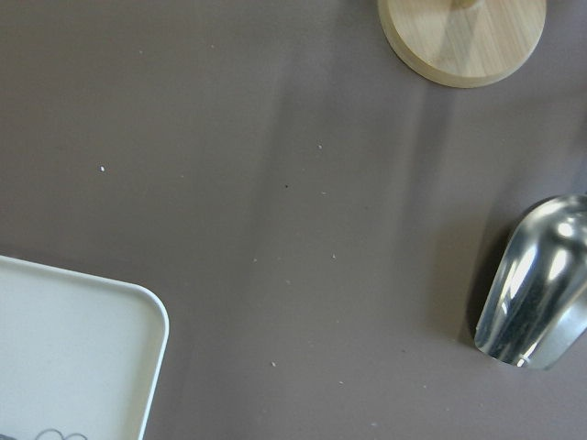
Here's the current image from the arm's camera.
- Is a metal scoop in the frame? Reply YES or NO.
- YES
